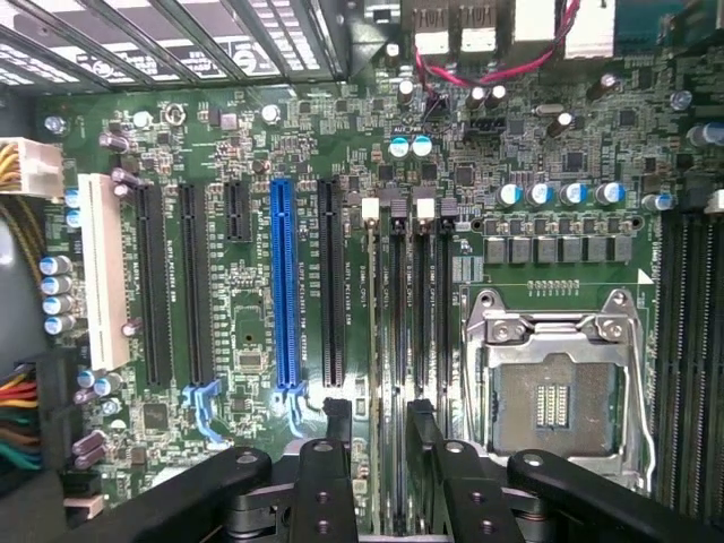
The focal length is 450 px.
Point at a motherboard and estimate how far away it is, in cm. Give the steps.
Position in the image: (373, 242)
Opposite edges: (72, 305), (658, 287)
Apparent span = √((658 − 72)² + (305 − 287)²) = 586 px
Actual span ≈ 26.5 cm
Depth = focal length × actual span ÷ apparent span = 450 × 26.5 ÷ 586 = 20.3 cm
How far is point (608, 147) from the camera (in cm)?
18.6
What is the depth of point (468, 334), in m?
0.195
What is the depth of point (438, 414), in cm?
20.0
